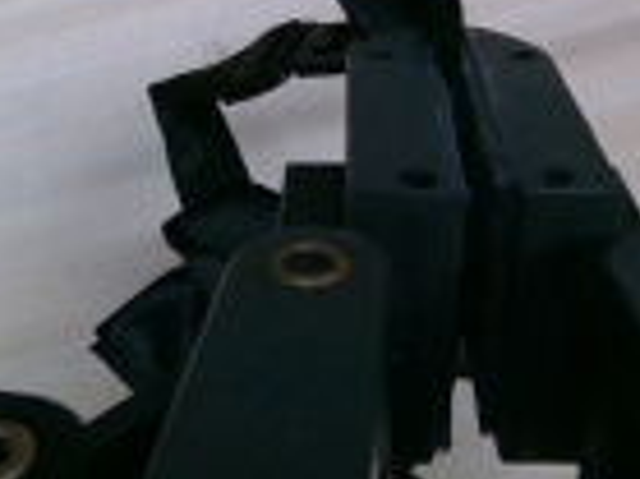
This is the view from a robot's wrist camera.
distance camera the point at x=361, y=329
(in cm) Leave out the unit.
7.1

How much farther than the point at x=614, y=297 is the point at x=122, y=168 from the camera, in cm? Leave out the unit.
15.4

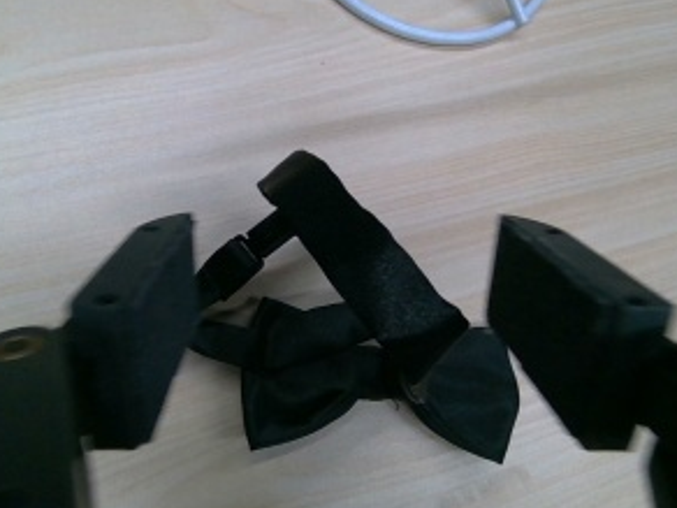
distance camera the point at x=462, y=172
(in cm) Leave out the unit.
21.2

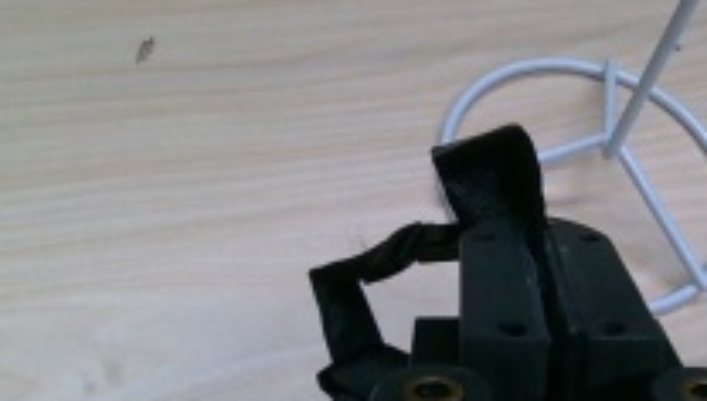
distance camera the point at x=375, y=171
(in cm) Leave out the unit.
31.8

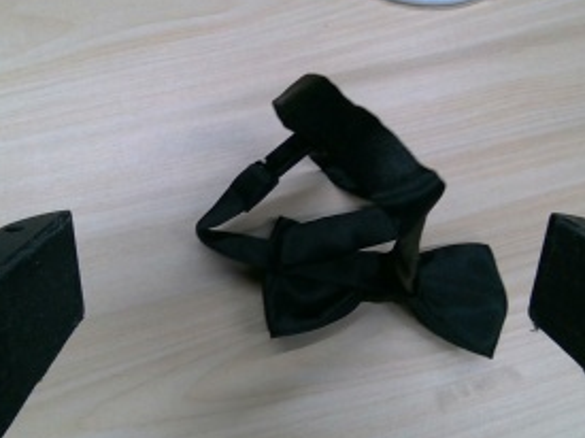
distance camera the point at x=101, y=62
(in cm) Leave out the unit.
20.3

